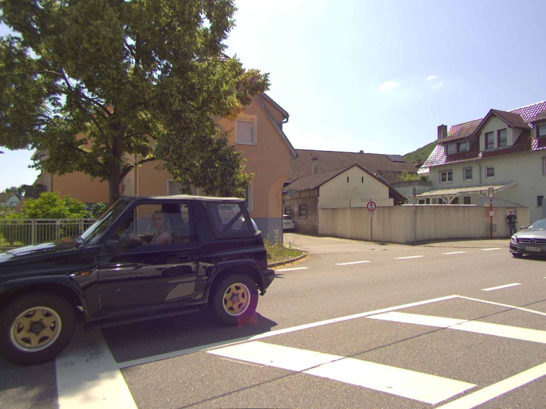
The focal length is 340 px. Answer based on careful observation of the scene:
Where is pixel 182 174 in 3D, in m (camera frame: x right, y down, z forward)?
(-2.99, -0.96, 10.94)

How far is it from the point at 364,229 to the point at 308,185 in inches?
269

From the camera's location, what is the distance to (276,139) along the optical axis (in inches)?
685

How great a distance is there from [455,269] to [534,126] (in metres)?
29.0

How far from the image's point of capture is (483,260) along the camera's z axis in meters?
10.9

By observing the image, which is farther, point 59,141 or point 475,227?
point 475,227

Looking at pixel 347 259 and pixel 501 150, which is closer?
pixel 347 259

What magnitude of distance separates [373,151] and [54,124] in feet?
151

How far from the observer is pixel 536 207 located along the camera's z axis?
29609 millimetres

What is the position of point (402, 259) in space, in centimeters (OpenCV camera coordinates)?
(406, 168, 1082)

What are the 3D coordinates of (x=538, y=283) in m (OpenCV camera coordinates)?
(5.41, 1.55, 7.15)

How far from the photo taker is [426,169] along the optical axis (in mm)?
44259

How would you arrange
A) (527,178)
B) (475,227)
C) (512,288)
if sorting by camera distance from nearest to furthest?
(512,288), (475,227), (527,178)

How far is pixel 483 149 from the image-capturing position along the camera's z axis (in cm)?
3347

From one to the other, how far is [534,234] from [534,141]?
2229cm

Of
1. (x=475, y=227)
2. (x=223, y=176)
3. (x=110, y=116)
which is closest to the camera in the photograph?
(x=110, y=116)

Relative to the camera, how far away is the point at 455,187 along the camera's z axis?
111ft

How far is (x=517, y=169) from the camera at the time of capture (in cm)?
3087

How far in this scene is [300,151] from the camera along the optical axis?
146 ft

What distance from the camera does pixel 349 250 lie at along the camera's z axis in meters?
14.0

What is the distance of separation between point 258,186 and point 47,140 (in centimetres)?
1009

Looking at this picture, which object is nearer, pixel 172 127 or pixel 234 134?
pixel 172 127

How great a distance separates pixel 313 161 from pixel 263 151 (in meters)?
19.7
